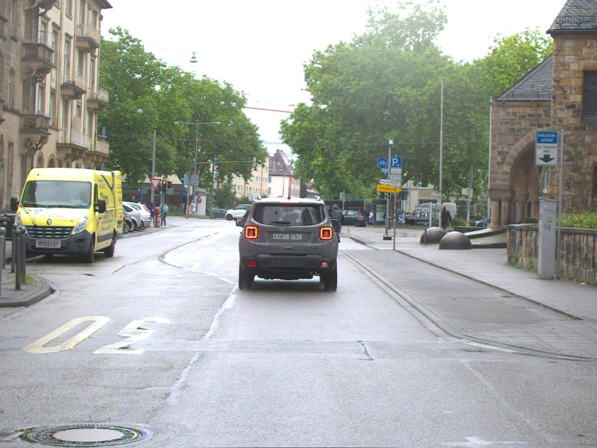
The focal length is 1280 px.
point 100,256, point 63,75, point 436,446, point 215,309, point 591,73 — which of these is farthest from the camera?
point 63,75

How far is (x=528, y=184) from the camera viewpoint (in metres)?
65.0

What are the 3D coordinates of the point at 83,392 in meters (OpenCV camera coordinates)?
(-1.76, 1.37, 10.46)

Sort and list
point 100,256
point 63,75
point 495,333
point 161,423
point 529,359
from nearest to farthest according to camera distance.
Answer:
point 161,423
point 529,359
point 495,333
point 100,256
point 63,75

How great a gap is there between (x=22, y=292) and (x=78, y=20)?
202 ft

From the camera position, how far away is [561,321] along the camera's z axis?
1770cm

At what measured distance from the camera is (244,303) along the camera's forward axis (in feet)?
65.5

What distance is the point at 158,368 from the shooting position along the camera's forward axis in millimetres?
12252

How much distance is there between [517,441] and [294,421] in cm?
158

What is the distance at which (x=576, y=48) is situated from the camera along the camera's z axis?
3810 centimetres

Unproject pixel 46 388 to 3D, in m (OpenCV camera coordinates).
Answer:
(-2.11, 1.37, 10.67)

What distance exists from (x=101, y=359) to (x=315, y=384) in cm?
287

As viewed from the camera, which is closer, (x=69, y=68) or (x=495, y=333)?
(x=495, y=333)

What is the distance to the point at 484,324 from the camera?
16.8m

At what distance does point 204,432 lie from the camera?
8.59 m

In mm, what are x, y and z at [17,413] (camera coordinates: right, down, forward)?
(-2051, 1376, 9331)

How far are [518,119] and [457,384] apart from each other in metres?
52.3

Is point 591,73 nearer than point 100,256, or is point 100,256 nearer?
point 100,256

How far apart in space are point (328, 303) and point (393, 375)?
28.1 feet

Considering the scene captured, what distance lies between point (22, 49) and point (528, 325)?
50.1m

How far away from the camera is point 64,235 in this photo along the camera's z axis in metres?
31.8

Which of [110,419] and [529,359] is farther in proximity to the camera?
[529,359]

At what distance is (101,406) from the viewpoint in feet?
32.2
